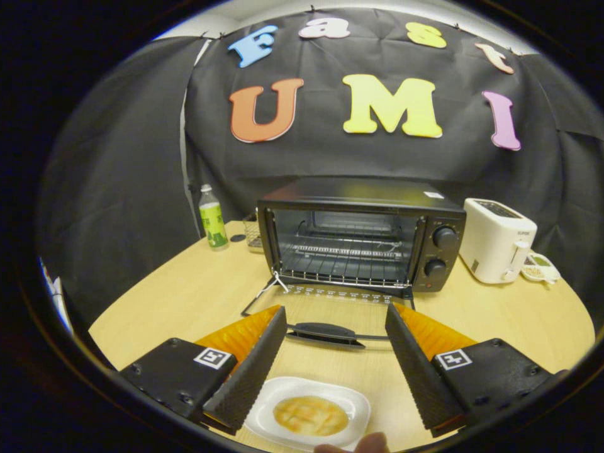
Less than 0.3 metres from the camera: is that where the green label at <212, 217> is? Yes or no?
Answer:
no
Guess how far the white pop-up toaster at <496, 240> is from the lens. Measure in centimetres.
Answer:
25.8 centimetres
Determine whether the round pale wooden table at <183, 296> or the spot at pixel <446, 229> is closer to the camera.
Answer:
the spot at pixel <446, 229>
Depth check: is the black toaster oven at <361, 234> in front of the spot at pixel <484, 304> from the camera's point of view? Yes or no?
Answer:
no
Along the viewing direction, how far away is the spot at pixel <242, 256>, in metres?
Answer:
0.541 metres
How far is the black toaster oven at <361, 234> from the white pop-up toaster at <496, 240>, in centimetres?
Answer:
33.0 centimetres
